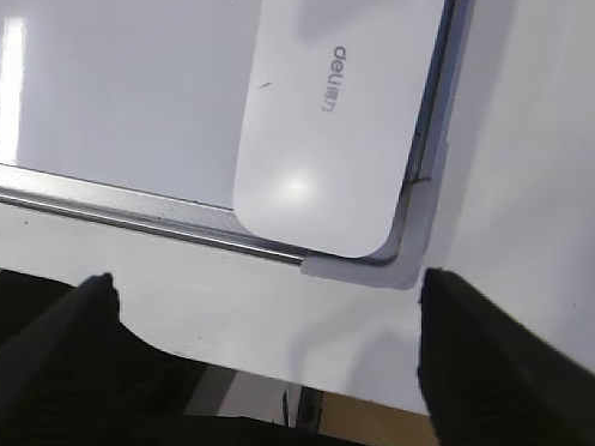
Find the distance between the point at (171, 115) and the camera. 25.0 cm
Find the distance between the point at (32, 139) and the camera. 26.1 cm
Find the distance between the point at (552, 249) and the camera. 25.5 cm
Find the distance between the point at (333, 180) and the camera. 21.7 cm
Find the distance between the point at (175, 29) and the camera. 24.1 cm
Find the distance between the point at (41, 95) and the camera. 25.6 cm
